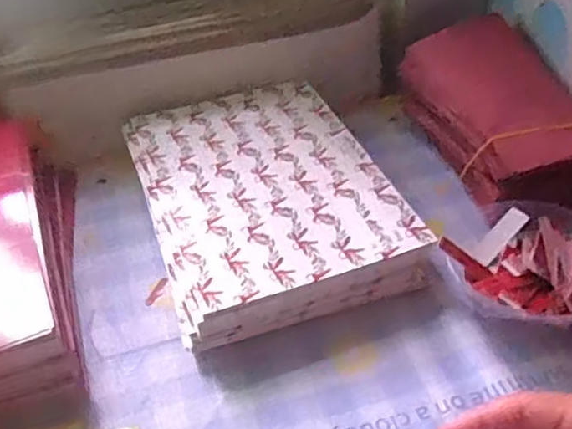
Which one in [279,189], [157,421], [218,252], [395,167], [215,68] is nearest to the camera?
[157,421]

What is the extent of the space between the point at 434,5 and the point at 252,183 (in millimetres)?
273

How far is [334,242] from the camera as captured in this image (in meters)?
0.470

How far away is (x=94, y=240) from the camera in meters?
0.552

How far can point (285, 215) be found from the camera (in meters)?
0.495

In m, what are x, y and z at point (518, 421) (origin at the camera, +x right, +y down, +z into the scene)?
(0.118, 0.105, 0.324)

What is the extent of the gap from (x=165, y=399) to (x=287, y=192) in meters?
0.186

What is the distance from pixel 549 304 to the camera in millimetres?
435

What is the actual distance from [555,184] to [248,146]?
0.274 meters

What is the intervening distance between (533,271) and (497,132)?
12.1 centimetres

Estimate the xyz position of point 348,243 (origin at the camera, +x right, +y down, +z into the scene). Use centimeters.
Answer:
(4.5, 2.1, 46.7)

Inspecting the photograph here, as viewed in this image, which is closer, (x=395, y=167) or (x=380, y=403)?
(x=380, y=403)

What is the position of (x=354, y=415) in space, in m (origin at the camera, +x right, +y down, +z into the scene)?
(0.045, 0.130, 0.412)

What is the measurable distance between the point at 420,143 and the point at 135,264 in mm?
296

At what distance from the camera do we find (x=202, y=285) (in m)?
0.442

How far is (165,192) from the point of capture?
522 mm

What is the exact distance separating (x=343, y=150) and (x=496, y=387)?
0.231 meters

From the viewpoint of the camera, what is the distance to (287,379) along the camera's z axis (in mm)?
434

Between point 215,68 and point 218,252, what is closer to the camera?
point 218,252

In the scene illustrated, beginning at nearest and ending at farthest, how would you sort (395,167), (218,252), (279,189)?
1. (218,252)
2. (279,189)
3. (395,167)

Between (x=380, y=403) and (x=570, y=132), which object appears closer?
(x=380, y=403)

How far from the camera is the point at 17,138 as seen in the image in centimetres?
58.1

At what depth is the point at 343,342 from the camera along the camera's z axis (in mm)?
452
